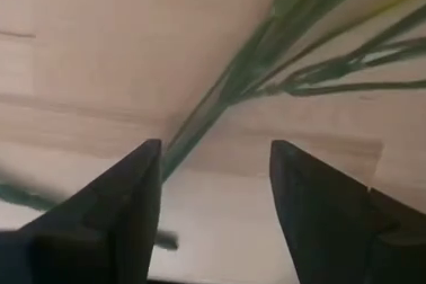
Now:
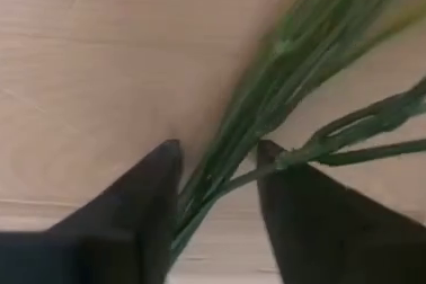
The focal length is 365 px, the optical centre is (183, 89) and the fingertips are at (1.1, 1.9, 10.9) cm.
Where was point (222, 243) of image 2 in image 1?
[225, 149]
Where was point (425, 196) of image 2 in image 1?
[384, 129]
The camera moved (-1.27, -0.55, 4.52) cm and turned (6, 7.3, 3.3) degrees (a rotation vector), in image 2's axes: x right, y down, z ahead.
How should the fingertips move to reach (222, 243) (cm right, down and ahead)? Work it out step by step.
In image 1: (225, 149)
Lens distortion: small
Corrected for the turn = (225, 149) rotated by (-6, -7.3, -3.3) degrees = (183, 187)
Parallax in y = 187 - 243 = -56 px
Pixels from centre = 187 - 89 = 98 px
Depth = (focal length * move down - pixels from centre * move ahead) / parallax = (365 * (-0.55) - 98 * 4.52) / (-56) = (-200.75 - 442.96) / (-56) = -643.71 / (-56) = 11.5 cm
Right of the camera = (x - centre x) * depth / focal length = (222 - 183) * 11.5 / 365 = 1.2 cm
Down from the camera = (y - centre y) * depth / focal length = (243 - 89) * 11.5 / 365 = 4.9 cm
From the fingertips = (right, down, depth) - fingertips = (1.2, 4.9, 11.5) - (1.1, 1.9, 10.9) = (0.1, 3.0, 0.6) cm
Would the fingertips close on that exact spot? no
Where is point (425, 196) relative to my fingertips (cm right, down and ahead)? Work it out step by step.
In image 1: (384, 129)
Lens distortion: small
Corrected for the turn = (384, 129) rotated by (-6, -7.3, -3.3) degrees = (332, 155)
Parallax in x = 332 - 425 = -93 px
Pixels from centre = 332 - 183 = 149 px
Depth = (focal length * move right - pixels from centre * move ahead) / parallax = (365 * (-1.27) - 149 * 4.52) / (-93) = (-463.55 - 673.48) / (-93) = -1137.03 / (-93) = 12.2 cm
Right of the camera: about 8.2 cm
Down from the camera: about 3.7 cm
From the fingertips = (right, down, depth) - fingertips = (8.2, 3.7, 12.2) - (1.1, 1.9, 10.9) = (7.1, 1.8, 1.3) cm
Would the fingertips close on that exact spot? no
